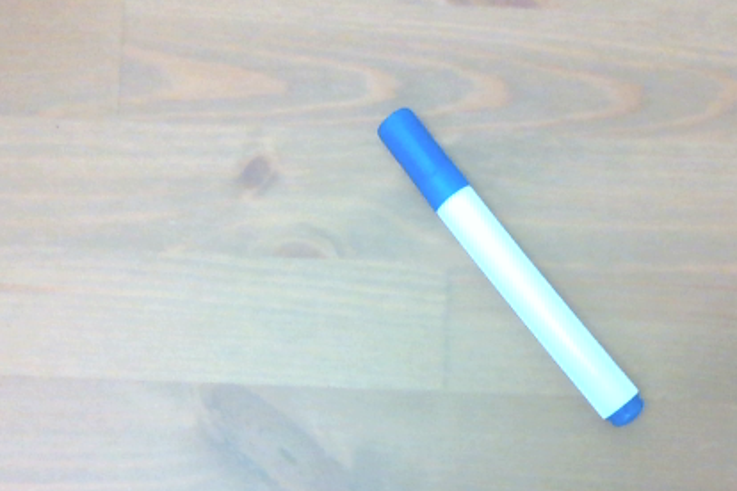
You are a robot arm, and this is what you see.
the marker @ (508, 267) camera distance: 368 millimetres
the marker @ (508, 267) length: 134 millimetres
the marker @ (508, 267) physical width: 15 millimetres
